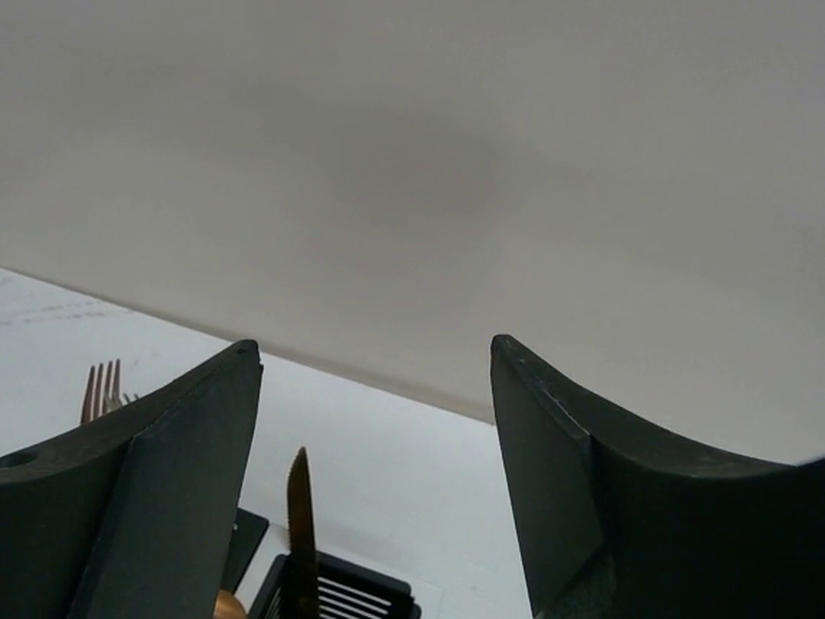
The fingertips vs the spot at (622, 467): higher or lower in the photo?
Higher.
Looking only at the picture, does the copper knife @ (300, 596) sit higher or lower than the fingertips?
Lower.
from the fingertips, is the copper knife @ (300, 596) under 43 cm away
Yes.
